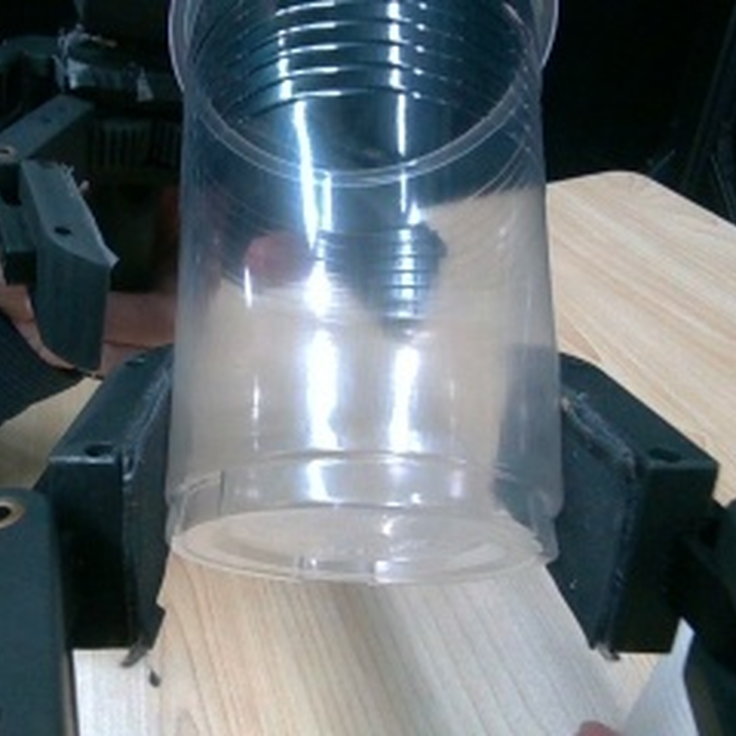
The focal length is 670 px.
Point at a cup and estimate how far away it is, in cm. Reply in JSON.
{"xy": [366, 455], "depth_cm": 7.2}
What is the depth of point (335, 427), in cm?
7.3
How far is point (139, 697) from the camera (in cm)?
26.8
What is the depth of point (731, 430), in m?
0.354
